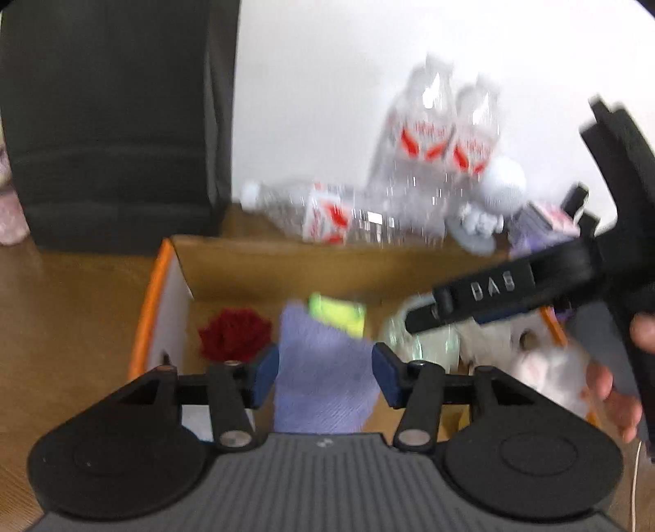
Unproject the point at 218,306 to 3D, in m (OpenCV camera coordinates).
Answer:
(-0.095, 0.028, 0.258)

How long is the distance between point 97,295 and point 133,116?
0.171 metres

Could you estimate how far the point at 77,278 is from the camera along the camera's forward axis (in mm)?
244

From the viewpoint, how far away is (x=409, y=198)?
14.11 inches

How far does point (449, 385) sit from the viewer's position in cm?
8.9

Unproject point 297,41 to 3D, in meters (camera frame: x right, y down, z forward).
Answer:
(-0.030, -0.241, 0.248)

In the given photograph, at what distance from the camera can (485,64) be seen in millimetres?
265

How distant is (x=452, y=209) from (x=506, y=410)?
36.2cm

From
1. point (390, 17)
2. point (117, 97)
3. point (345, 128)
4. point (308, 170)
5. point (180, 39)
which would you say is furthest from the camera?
point (308, 170)

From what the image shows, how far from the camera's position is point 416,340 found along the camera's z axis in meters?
0.223

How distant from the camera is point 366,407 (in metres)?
0.188

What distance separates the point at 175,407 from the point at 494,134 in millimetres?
381

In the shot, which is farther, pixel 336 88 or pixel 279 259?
pixel 336 88

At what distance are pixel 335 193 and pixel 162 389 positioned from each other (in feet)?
0.874

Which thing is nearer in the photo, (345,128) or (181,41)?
(181,41)

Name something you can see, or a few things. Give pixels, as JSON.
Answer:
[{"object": "purple cloth pouch", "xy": [324, 385]}]

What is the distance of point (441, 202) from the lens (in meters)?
0.365

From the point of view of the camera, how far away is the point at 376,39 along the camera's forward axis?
25.0 cm
